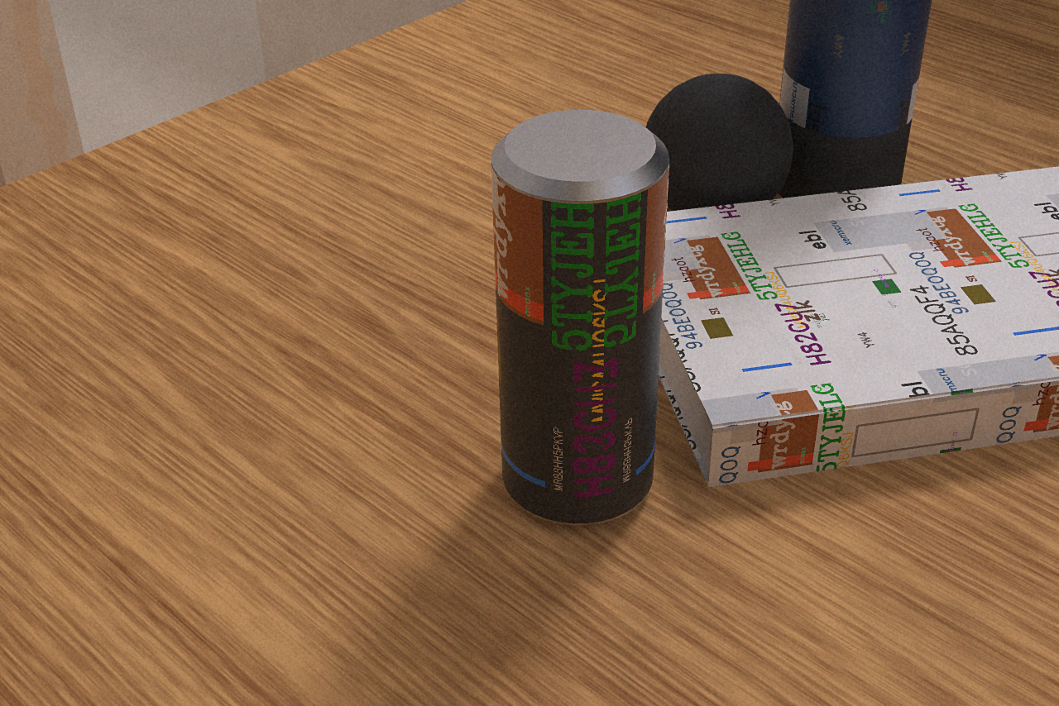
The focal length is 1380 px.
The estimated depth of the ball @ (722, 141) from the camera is 0.58 metres.
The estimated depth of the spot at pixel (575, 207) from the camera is 0.39 metres.
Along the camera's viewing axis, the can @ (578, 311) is 0.41 metres out.
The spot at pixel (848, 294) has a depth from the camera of 0.53 metres.
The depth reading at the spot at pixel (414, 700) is 0.41 metres.
